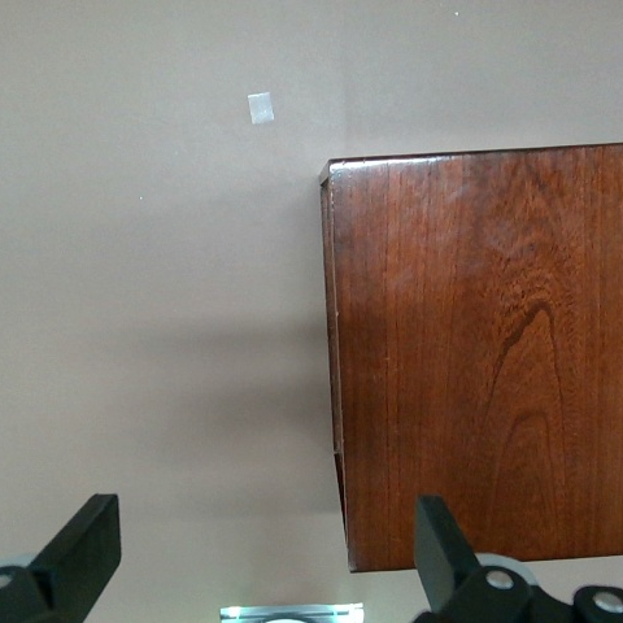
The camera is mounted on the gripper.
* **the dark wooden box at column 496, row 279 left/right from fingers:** 15.7cm right
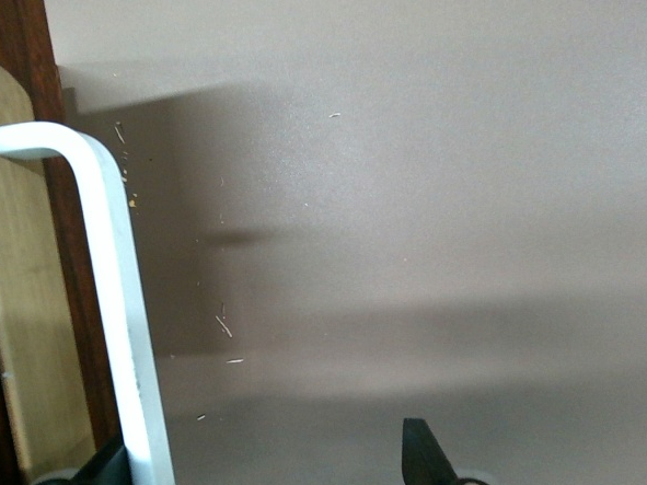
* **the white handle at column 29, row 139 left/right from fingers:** 7.1cm left
